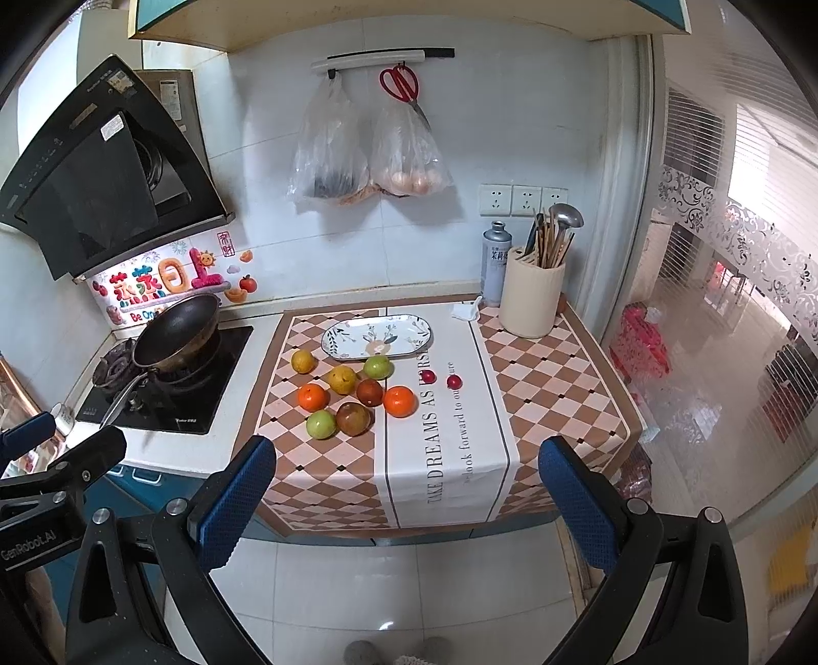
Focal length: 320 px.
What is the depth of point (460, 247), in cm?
85.9
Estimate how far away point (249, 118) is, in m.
0.559
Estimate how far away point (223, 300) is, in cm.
92.0
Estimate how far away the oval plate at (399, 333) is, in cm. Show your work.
Physical size ~ 28.0 cm
Edge pixels: (322, 341), (430, 332)
Apparent size = sqrt((430 - 322)**2 + (341 - 332)**2) = 108 px
Distance from the camera = focal length * physical size / apparent size = 320 * 28.0 / 108 = 83.0 cm
